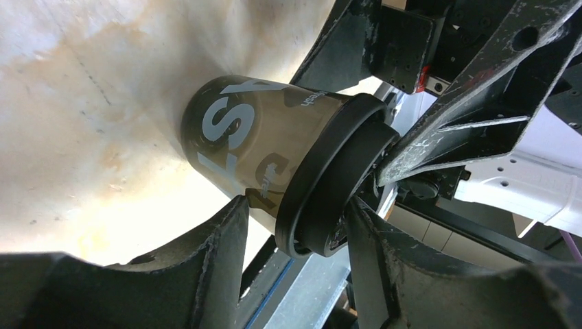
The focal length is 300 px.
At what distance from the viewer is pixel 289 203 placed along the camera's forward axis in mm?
119

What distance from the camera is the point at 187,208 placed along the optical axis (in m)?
0.21

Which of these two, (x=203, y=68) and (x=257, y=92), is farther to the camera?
(x=203, y=68)

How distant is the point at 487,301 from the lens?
42 millimetres

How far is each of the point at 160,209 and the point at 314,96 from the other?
4.81 inches

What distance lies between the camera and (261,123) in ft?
0.45

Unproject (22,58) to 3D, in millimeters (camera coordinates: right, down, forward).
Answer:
(-98, -38, 106)

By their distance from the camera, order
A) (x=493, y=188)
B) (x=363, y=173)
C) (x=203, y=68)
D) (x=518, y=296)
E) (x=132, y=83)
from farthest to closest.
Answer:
(x=493, y=188) → (x=203, y=68) → (x=132, y=83) → (x=363, y=173) → (x=518, y=296)

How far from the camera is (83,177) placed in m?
0.14

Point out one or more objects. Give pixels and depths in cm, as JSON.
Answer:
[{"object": "cup", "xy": [248, 147], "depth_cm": 13.6}]

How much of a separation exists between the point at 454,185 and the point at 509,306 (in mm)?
390

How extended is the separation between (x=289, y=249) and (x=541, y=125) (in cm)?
71.3

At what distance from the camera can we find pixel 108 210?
157mm

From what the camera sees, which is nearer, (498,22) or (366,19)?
(498,22)

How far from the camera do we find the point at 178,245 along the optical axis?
8.6 centimetres

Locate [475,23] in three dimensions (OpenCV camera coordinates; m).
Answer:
(0.096, -0.076, 0.157)

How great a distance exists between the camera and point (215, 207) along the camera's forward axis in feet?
0.76

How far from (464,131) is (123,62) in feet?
0.55
